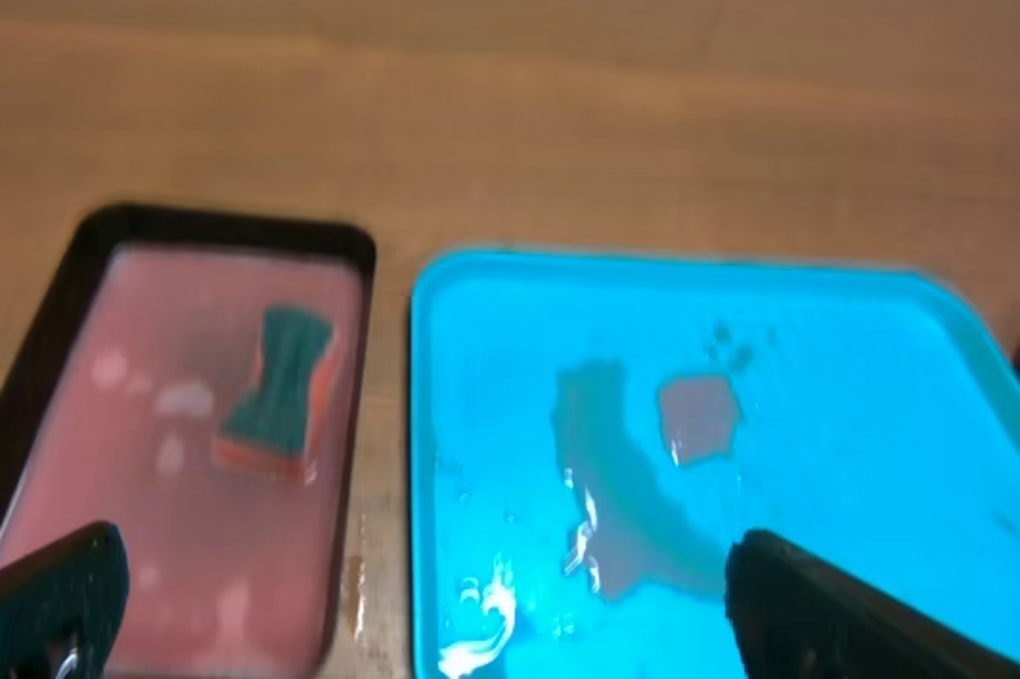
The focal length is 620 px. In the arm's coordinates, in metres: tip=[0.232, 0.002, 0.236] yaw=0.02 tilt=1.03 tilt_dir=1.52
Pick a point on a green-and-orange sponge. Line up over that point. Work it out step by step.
Green-and-orange sponge: pixel (278, 389)
Going straight down, the gripper lands at: (369, 677)
Error right in the picture ≈ -0.059 m
Error up in the picture ≈ 0.139 m
Picture right, in the arm's axes = (cos(yaw), sin(yaw)) = (cos(0.02), sin(0.02)) = (1.000, 0.020)
Picture up, in the arm's axes = (-sin(yaw), cos(yaw)) = (-0.020, 1.000)
Move = error right × picture right + error up × picture up = -0.059 × (1.000, 0.020) + 0.139 × (-0.020, 1.000) = (-0.062, 0.138) m
New position = tip + move = (0.232, 0.002) + (-0.062, 0.138) = (0.170, 0.140) m
Length of the move = √((-0.062)² + 0.138²) = 0.151 m
Lined up already (within 0.02 m)? 0.151 ≥ 0.02, so no
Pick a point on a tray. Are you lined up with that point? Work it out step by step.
Tray: pixel (888, 431)
Going straight down, the gripper lands at: (369, 677)
Error right in the picture ≈ 0.328 m
Error up in the picture ≈ 0.142 m
Picture right, in the arm's axes = (cos(yaw), sin(yaw)) = (cos(0.02), sin(0.02)) = (1.000, 0.020)
Picture up, in the arm's axes = (-sin(yaw), cos(yaw)) = (-0.020, 1.000)
Move = error right × picture right + error up × picture up = 0.328 × (1.000, 0.020) + 0.142 × (-0.020, 1.000) = (0.325, 0.149) m
New position = tip + move = (0.232, 0.002) + (0.325, 0.149) = (0.557, 0.151) m
Length of the move = √(0.325² + 0.149²) = 0.358 m
Lined up (within 0.02 m)? 0.358 ≥ 0.02, so no
